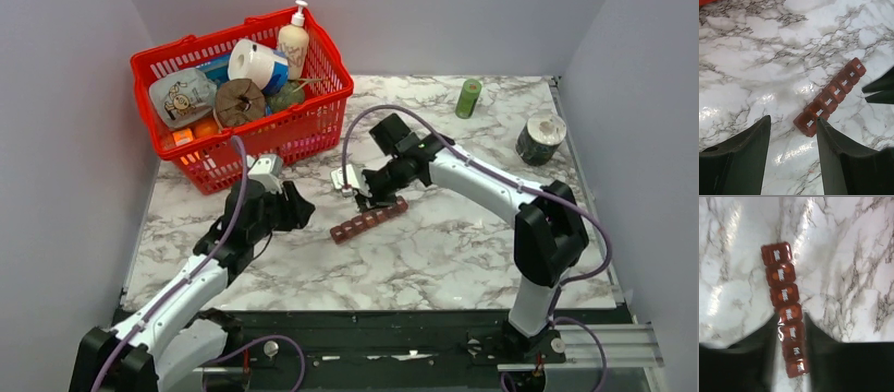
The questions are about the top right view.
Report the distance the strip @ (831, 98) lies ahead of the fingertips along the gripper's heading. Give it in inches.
4.2 inches
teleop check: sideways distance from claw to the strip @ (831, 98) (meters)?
0.064 meters right
